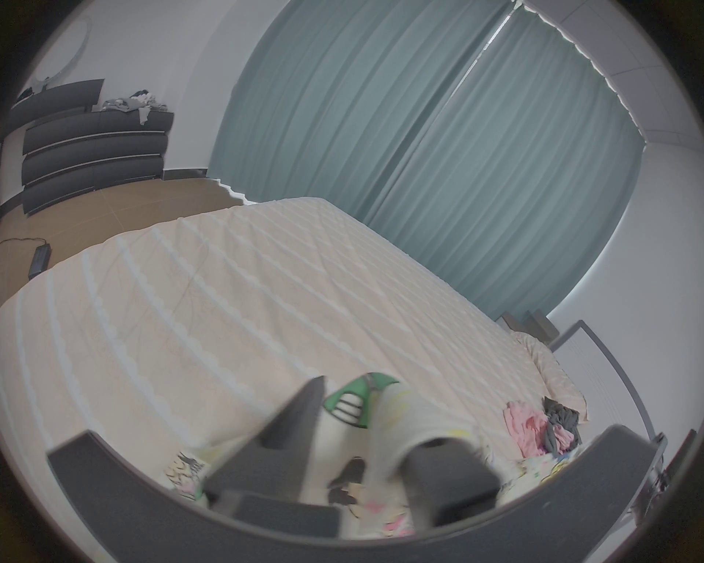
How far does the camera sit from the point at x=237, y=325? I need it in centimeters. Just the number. 24.0
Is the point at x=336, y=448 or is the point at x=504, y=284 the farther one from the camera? point at x=504, y=284
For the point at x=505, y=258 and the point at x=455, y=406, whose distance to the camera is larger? point at x=505, y=258
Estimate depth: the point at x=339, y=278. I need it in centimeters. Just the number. 46.8
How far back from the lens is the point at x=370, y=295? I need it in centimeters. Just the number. 48.0
